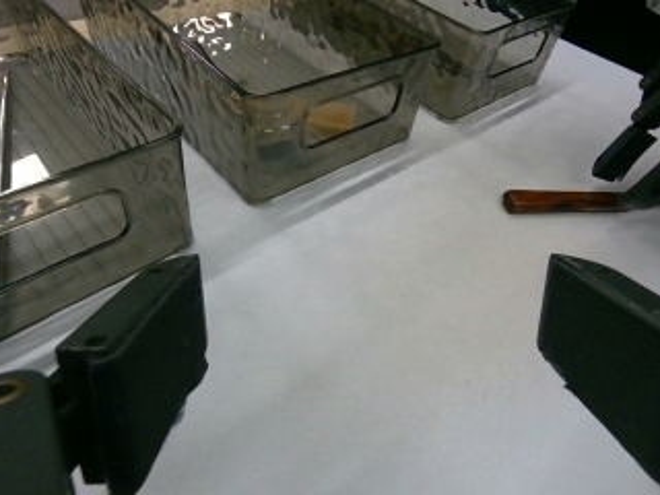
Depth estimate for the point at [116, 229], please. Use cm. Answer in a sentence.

Looking through the camera, the point at [116, 229] is about 25.3 centimetres away.

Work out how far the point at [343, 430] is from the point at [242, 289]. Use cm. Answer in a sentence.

The distance separating the point at [343, 430] and the point at [242, 289] is roughly 8.9 centimetres.

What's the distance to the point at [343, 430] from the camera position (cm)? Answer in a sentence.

The point at [343, 430] sits 19.5 centimetres from the camera.

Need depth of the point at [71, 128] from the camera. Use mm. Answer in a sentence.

The depth of the point at [71, 128] is 307 millimetres.

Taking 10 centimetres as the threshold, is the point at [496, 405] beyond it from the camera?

Yes

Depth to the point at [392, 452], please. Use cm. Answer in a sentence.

In this image, the depth of the point at [392, 452] is roughly 19.2 centimetres.

